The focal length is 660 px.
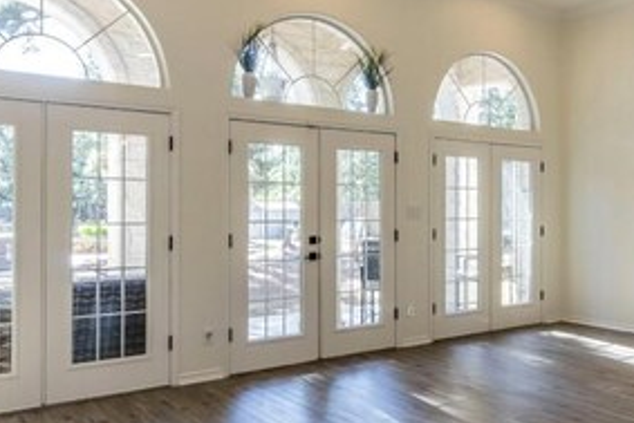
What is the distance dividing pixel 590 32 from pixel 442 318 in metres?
3.70

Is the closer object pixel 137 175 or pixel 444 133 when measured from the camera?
pixel 137 175

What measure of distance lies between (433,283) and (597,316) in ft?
6.90

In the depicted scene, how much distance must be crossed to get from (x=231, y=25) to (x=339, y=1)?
1.06 metres

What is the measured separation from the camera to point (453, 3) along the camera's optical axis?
659 centimetres

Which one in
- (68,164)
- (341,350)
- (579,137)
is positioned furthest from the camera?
(579,137)

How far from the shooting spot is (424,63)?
6.40m

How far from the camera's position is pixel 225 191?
17.8 feet

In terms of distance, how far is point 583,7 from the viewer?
7120mm

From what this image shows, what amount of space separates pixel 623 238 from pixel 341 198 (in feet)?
10.5

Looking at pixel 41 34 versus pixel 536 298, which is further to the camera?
pixel 536 298

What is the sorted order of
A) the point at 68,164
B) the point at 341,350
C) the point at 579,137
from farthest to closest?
the point at 579,137, the point at 341,350, the point at 68,164

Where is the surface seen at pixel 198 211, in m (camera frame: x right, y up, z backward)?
(-0.87, 0.00, -5.31)

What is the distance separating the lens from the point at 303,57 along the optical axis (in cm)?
591

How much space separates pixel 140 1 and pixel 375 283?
3.05 metres

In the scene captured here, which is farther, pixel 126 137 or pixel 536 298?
pixel 536 298

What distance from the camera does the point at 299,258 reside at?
227 inches

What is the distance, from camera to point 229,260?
214 inches

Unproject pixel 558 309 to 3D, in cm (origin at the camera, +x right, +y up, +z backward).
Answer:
(287, -117, -741)

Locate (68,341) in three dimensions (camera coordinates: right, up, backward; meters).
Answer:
(-1.65, -0.89, -4.89)

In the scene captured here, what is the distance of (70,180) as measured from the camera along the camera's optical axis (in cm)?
488

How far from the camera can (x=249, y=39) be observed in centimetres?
551

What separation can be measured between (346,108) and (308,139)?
0.53m
